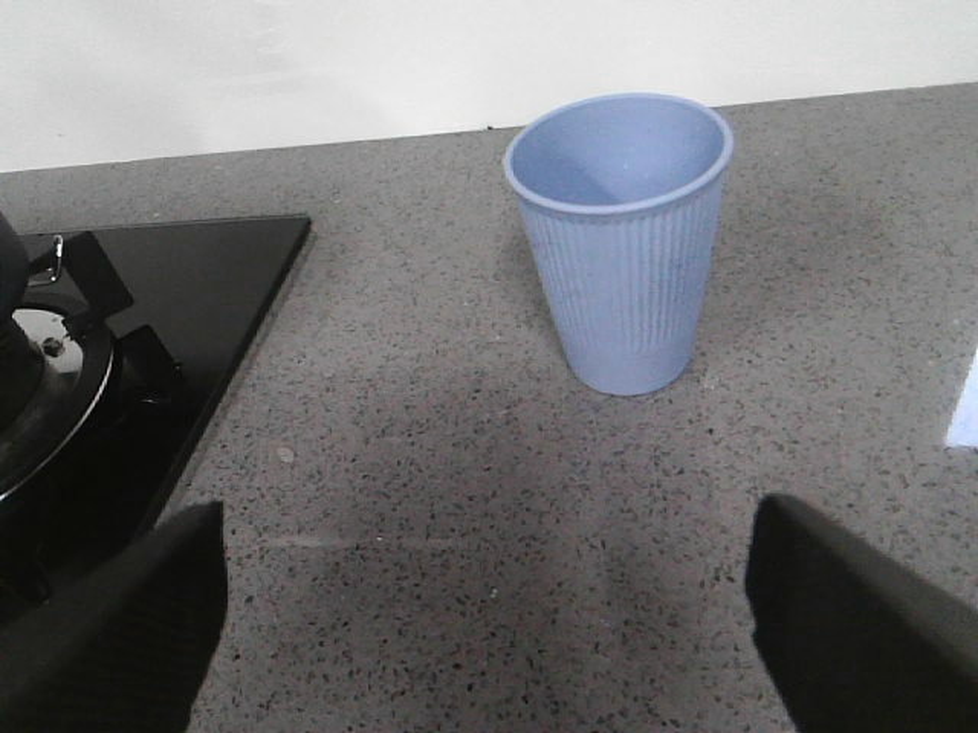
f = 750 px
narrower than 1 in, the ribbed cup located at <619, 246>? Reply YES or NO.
NO
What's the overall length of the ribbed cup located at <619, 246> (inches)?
Approximately 4.6 in
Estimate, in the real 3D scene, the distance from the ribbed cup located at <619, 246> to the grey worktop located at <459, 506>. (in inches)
Approximately 4.8 in
